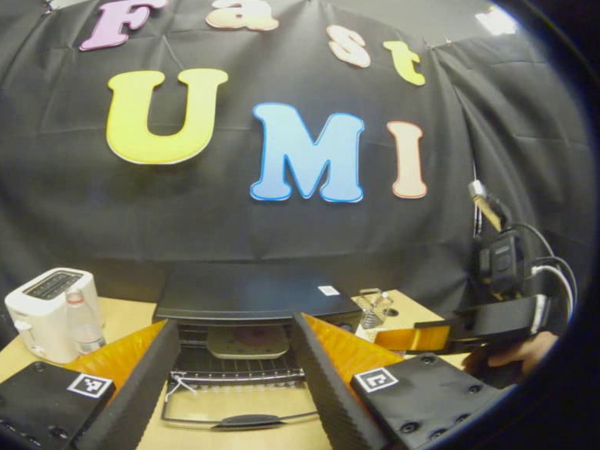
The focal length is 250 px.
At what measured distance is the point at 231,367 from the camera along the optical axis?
392 mm

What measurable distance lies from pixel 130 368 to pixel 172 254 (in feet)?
2.017

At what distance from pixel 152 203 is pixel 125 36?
67.2 cm

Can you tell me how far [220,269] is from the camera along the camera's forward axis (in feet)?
1.757

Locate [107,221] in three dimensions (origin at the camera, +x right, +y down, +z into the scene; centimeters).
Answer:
(-51.2, -0.6, 51.8)

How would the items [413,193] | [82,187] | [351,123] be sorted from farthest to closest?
[413,193]
[351,123]
[82,187]

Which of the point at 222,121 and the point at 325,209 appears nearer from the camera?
the point at 222,121

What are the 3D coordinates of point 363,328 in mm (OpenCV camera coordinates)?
(193, 316, 614)

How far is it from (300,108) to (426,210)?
0.658 m

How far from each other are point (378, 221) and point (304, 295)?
49.5cm

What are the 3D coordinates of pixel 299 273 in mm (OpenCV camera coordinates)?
(2, 129, 572)

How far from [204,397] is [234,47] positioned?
102.7cm

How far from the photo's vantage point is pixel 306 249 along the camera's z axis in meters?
0.766

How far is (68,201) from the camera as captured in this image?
0.452 metres

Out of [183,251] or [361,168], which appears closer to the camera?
[183,251]

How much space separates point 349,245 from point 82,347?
785 mm

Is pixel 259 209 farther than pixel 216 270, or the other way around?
pixel 259 209

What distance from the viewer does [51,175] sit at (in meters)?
0.406

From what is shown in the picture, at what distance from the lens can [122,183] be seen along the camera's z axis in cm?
51.7

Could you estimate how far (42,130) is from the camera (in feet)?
1.174

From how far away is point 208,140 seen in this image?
593 millimetres

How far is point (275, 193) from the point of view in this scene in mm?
701

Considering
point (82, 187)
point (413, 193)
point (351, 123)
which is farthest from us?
point (413, 193)
